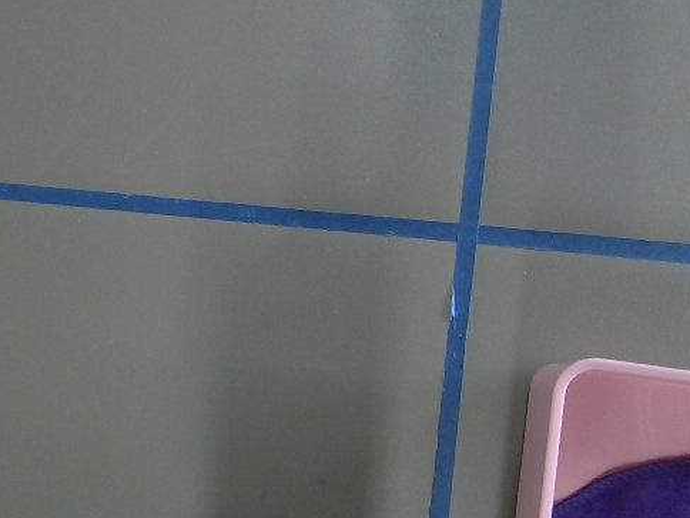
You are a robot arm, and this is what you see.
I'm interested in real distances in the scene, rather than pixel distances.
| point-to-point distance the spot at x=612, y=186–the spot at x=412, y=133 | 11 centimetres |
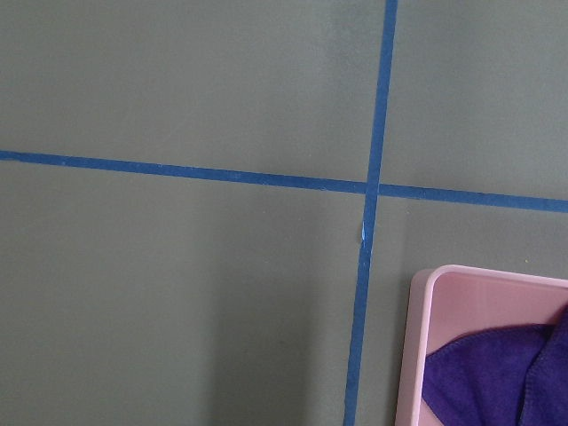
| point-to-point distance the spot at x=454, y=301–the spot at x=320, y=27 | 26 centimetres |
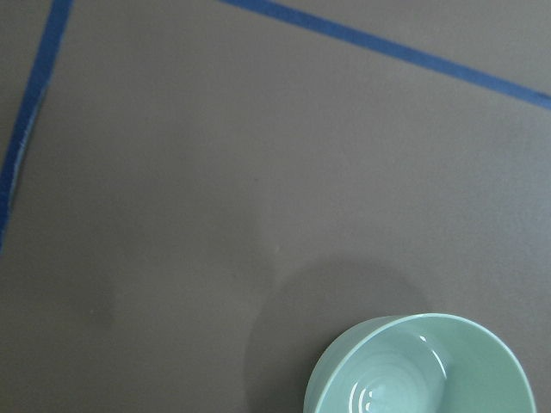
| point-to-point distance the spot at x=239, y=386–the spot at x=535, y=299 | 21 centimetres |
